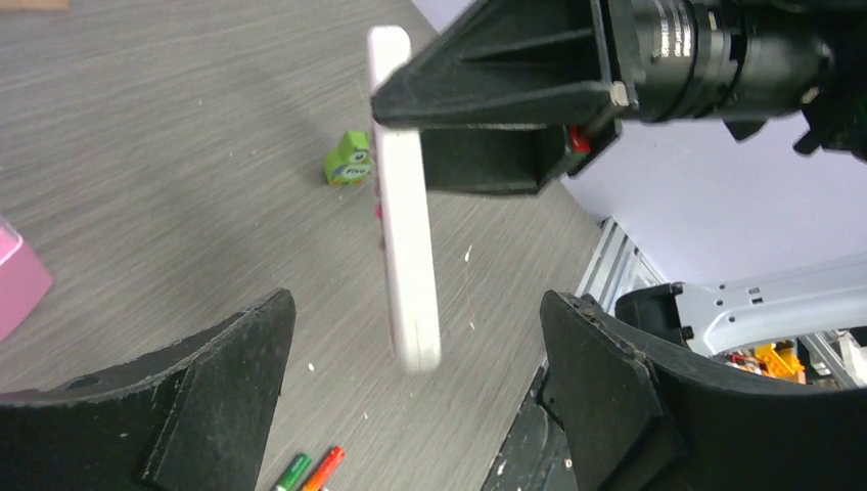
[request] Quick one: lateral offset from the jaws to the pink box located at [26, 278]? Give it in cm.
[reply] 23.2 to the left
[request] how much further does the gripper need to advance to be level with the white plastic remote located at [396, 143]
Give it in cm. Digits only.
[reply] 5.0
[request] The slim green battery located at [297, 470], left of the hand or right of it?
[reply] left
[request] How far does the arm still need to advance before the fingertips are even with the pink box located at [26, 278]? Give it in cm. Digits only.
[reply] 6.7
[request] Is the white plastic remote located at [396, 143] within 1 centimetre of the gripper's line of approach?
[reply] No.
[request] Checking: how far is the slim green battery located at [297, 470] from my camera right now? Give it in cm. Digits only.
[reply] 31.6
